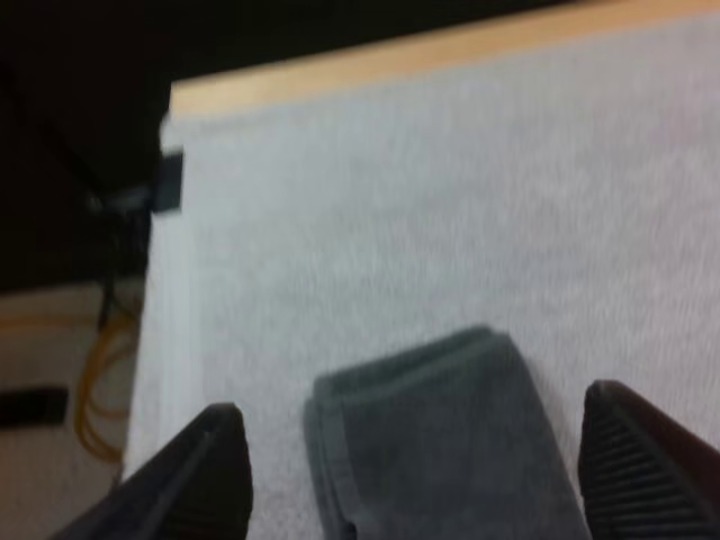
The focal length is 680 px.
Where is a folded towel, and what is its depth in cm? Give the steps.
Position in the image: (439, 440)
Edge pixels: (319, 502), (550, 426)
Size in pixels = √((550 − 319)² + (502 − 426)²) = 243 px
Physical size ≈ 15.5 cm
Distance from the camera = focal length × physical size / size in pixels = 680 × 15.5 / 243 = 43.4 cm
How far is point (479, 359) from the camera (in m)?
0.461
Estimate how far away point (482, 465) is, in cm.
42.6
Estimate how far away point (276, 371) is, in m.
0.508
